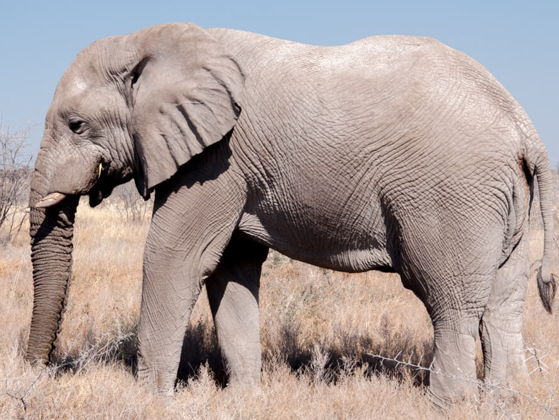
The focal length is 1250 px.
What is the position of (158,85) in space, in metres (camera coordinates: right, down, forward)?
(-0.78, -0.80, 8.08)

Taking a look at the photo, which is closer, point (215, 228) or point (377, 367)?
point (215, 228)

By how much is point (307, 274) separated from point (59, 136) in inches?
326

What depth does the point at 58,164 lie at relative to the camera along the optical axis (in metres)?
8.52

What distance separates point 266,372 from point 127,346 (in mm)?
1765

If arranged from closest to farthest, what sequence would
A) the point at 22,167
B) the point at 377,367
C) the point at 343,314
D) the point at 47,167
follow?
the point at 47,167 < the point at 377,367 < the point at 343,314 < the point at 22,167

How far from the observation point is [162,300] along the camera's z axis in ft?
27.1

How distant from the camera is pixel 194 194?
8.05 metres

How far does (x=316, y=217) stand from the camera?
26.2 ft

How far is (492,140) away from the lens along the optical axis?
286 inches

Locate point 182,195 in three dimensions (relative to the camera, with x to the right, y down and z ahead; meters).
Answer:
(-0.63, -0.09, 8.06)

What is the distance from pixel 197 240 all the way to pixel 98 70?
138 cm

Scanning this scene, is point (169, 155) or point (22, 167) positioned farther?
point (22, 167)

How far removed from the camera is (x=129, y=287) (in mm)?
14953

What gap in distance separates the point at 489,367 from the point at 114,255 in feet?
34.0

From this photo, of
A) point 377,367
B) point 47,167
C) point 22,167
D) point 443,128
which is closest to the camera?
point 443,128

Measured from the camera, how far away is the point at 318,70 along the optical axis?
785 centimetres

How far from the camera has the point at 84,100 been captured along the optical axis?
8437 millimetres

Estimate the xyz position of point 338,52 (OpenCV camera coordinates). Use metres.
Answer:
(0.38, -1.01, 8.06)

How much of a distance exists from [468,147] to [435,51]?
83 cm

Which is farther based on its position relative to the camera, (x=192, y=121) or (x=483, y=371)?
(x=483, y=371)

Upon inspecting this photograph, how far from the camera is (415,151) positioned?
7.27m

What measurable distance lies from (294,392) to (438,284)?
187cm
